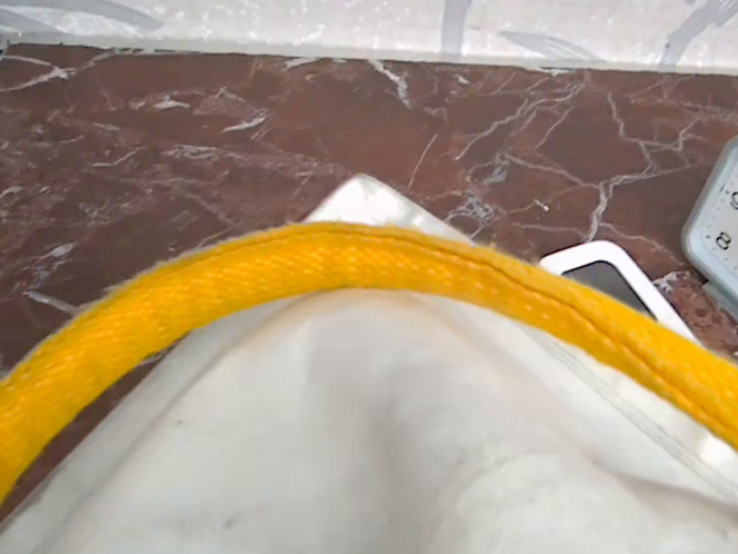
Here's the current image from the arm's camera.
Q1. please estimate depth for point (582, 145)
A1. ~55.2 cm.

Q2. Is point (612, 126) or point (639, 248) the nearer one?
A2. Point (639, 248).

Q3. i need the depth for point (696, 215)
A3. ~46.3 cm.

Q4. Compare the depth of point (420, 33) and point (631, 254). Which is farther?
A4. Point (420, 33).

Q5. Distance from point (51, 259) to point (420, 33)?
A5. ~33.8 cm.

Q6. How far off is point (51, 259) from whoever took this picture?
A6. ~47.3 cm.

